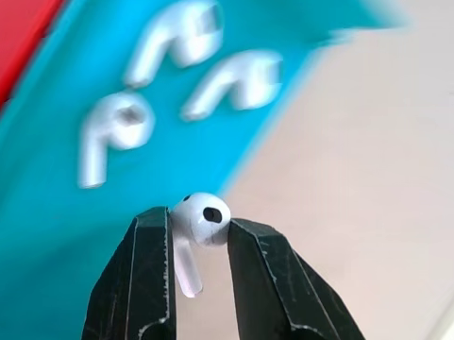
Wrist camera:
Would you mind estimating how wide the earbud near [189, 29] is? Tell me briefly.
Something like 1.6 centimetres.
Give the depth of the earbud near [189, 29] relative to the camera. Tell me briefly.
Maybe 10.8 centimetres.
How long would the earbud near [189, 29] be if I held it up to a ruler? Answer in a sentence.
It's about 2.9 centimetres long.
